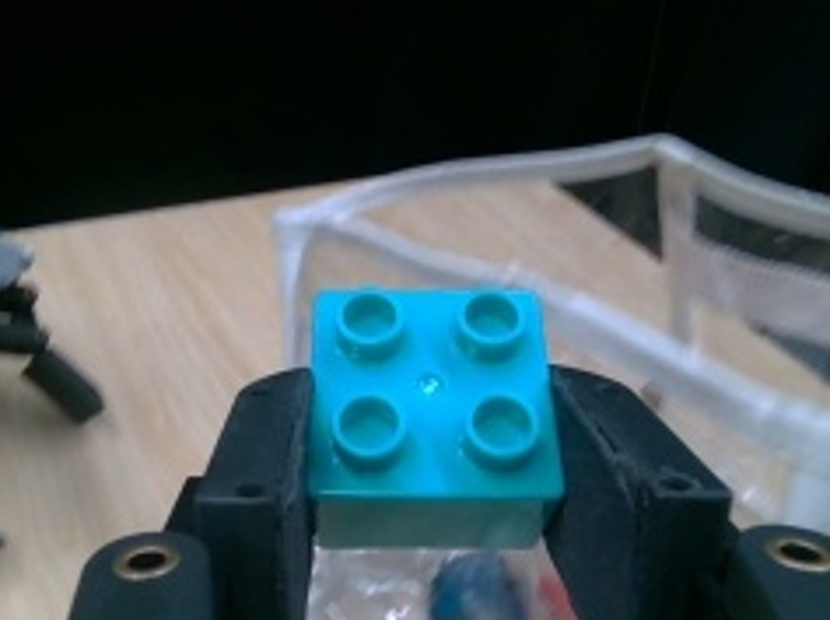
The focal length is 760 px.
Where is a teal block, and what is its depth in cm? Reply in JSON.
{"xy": [432, 457], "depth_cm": 9.3}
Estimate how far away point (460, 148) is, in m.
1.72
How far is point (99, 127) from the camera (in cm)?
139.5
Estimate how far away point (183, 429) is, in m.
0.40
